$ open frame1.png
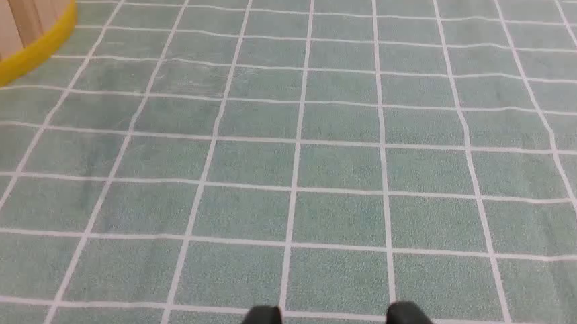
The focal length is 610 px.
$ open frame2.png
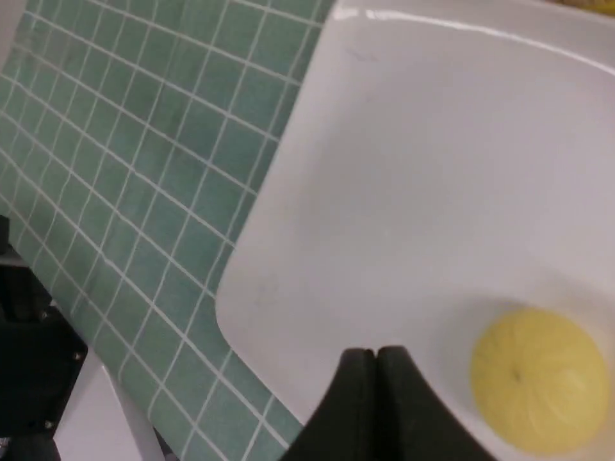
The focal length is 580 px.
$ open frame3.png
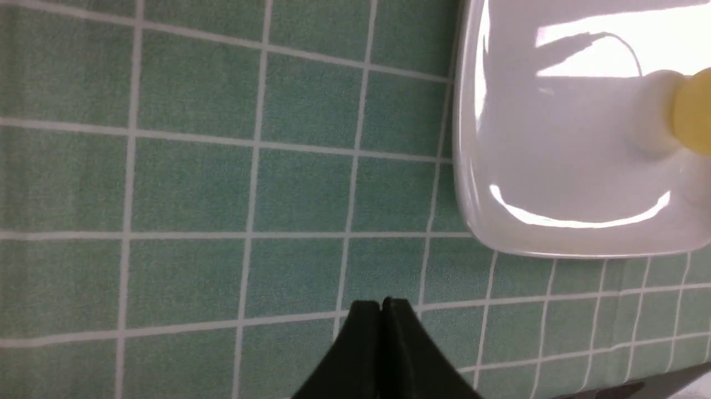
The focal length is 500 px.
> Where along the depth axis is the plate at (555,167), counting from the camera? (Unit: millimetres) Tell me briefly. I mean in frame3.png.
287 mm or so.
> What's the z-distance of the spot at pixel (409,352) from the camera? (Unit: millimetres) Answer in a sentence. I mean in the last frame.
It's 89 mm away.
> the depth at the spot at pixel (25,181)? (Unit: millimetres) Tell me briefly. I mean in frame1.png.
Looks like 330 mm.
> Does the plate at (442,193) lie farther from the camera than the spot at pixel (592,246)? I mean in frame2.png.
Yes
